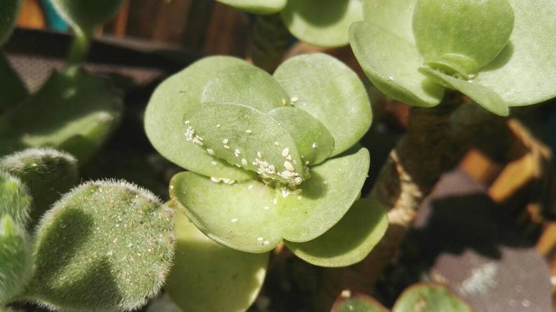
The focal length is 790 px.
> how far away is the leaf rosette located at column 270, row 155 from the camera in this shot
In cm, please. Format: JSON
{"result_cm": 16.0}
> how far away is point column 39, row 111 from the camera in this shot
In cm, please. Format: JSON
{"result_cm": 20.6}
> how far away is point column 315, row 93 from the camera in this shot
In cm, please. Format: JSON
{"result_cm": 17.3}
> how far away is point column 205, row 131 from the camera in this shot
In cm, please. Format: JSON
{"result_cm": 16.2}
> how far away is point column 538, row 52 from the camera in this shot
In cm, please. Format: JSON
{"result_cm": 16.6}
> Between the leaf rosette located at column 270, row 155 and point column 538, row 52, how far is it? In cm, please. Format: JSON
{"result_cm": 6.1}
